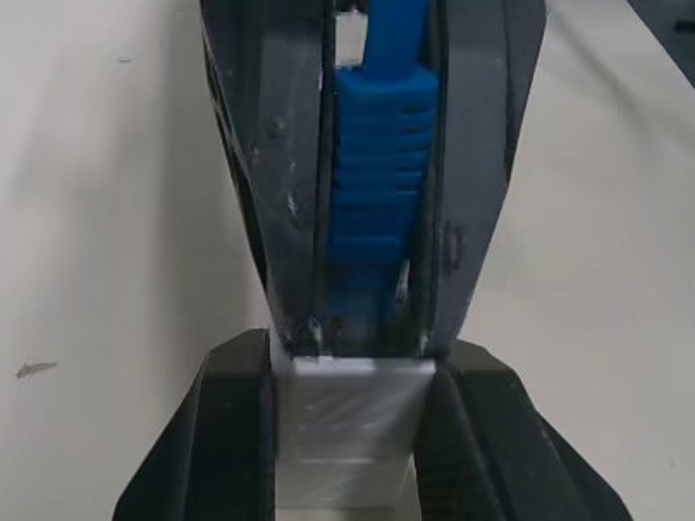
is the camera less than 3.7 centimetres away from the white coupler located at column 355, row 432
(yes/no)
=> no
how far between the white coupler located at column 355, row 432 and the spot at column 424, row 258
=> around 2.5 centimetres
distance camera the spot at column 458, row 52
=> around 8.0 centimetres
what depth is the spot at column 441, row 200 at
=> around 7.8 centimetres
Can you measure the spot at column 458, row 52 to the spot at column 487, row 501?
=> around 4.9 centimetres
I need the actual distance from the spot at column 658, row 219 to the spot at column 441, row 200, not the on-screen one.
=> around 11.4 centimetres
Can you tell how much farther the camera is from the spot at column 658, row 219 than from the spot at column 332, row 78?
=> around 9.7 centimetres
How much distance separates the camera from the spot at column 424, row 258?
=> around 7.9 centimetres
